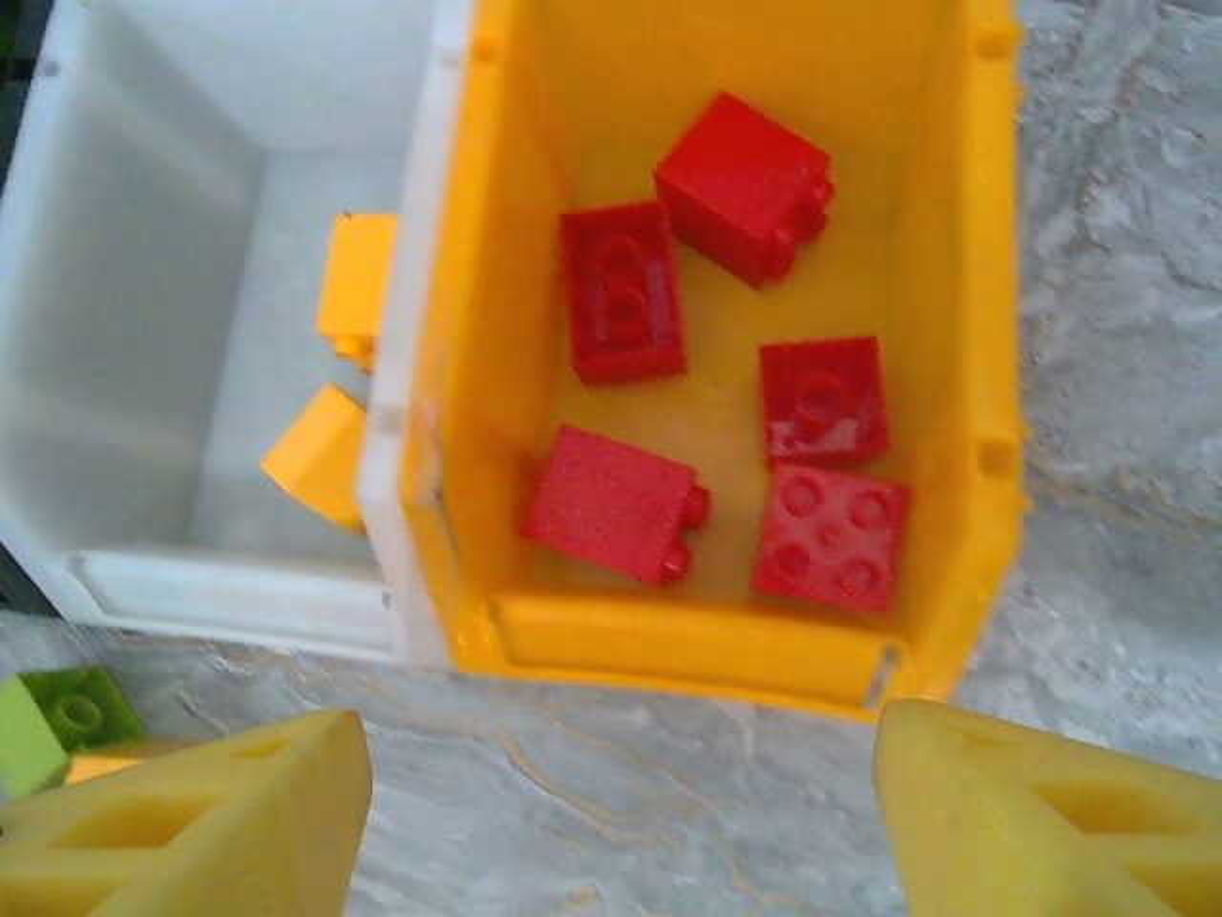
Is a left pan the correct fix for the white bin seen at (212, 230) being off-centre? yes
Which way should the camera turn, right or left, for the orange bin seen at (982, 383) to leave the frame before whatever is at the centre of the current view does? left
